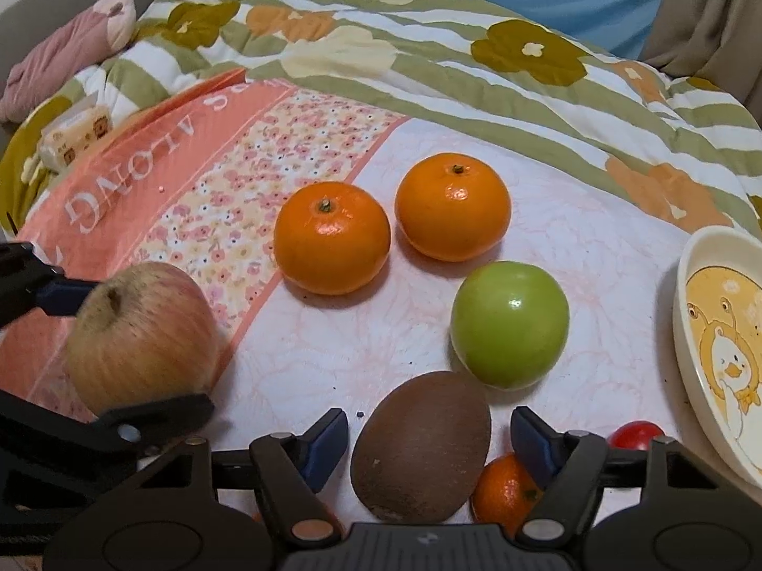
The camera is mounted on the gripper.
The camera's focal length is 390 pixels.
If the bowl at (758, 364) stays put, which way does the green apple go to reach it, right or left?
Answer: right
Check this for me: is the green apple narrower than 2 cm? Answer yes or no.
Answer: No.
